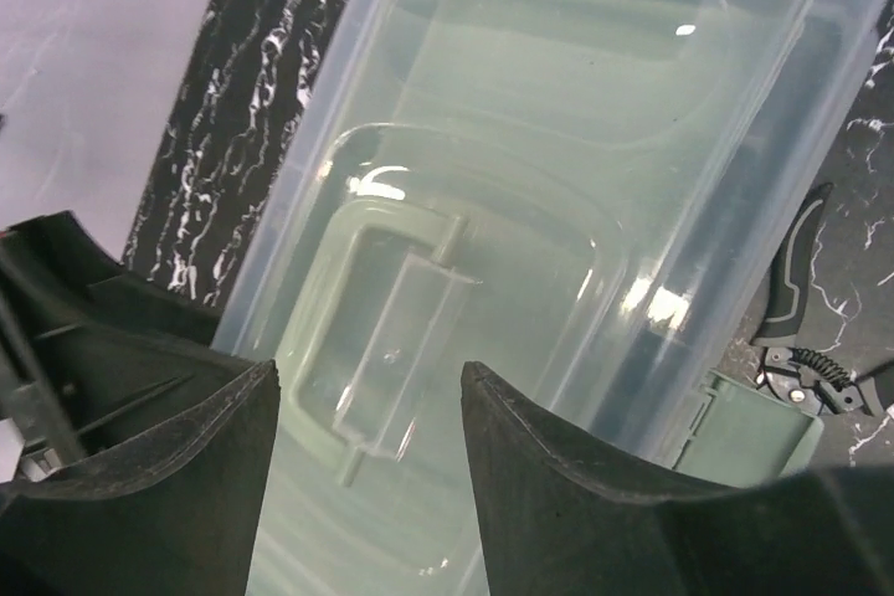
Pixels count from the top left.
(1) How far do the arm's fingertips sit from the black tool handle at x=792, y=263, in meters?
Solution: 0.324 meters
